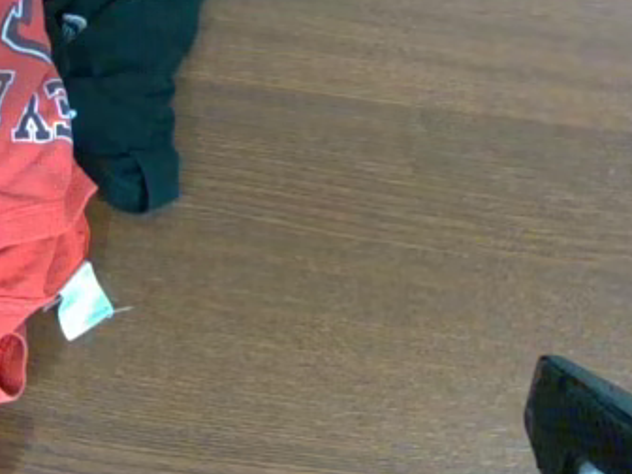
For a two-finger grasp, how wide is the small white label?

about 0.03 m

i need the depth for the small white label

about 0.37 m

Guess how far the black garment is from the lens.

about 0.41 m

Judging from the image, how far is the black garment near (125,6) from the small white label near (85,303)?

about 0.20 m

